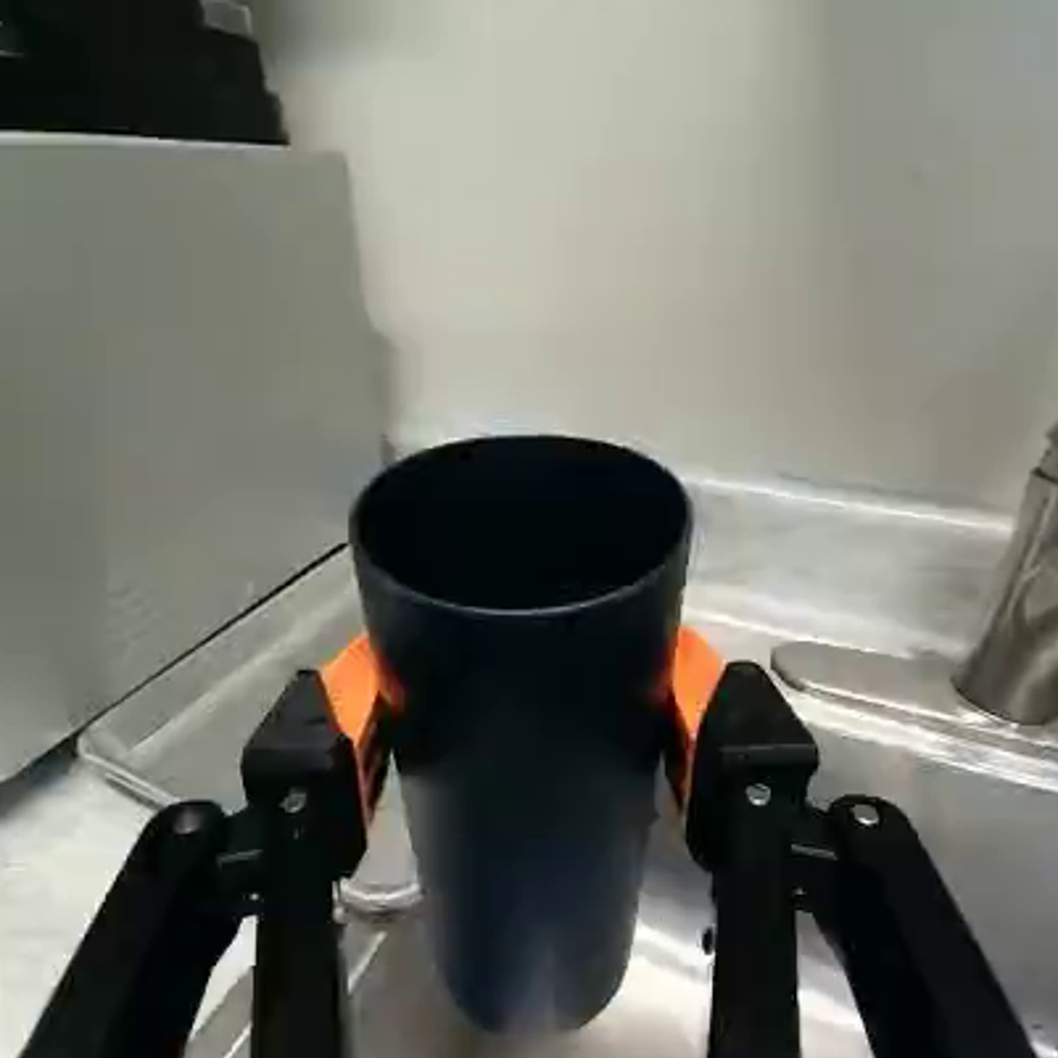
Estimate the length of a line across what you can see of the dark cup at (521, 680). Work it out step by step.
Physical size ≈ 16.4 cm
Edges: (521, 439), (521, 1027)
Apparent size = 1027 − 439 = 588 px
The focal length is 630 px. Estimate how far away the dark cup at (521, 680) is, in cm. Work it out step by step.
Depth = focal length × physical size ÷ apparent size = 630 × 16.4 ÷ 588 = 17.6 cm
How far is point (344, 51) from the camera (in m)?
0.47
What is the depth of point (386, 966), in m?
0.25
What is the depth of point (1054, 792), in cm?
32.4
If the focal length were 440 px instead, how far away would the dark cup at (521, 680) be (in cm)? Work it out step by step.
Depth = focal length × physical size ÷ apparent size = 440 × 16.4 ÷ 588 = 12.3 cm
